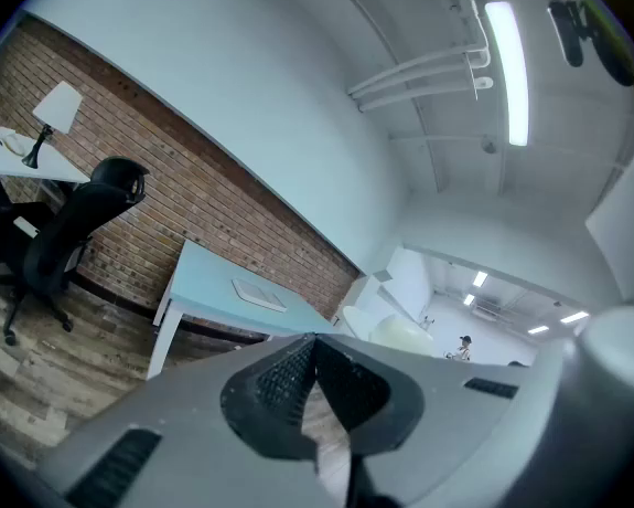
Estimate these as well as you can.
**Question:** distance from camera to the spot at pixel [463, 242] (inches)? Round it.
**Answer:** 77in.

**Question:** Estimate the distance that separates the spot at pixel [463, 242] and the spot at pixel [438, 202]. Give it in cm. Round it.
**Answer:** 87cm.

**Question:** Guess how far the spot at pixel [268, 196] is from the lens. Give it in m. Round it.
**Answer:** 1.40m.

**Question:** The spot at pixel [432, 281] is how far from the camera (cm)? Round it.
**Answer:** 579cm.

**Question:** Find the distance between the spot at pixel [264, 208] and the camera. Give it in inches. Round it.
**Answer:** 55in.

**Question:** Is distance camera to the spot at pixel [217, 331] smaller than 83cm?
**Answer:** No.

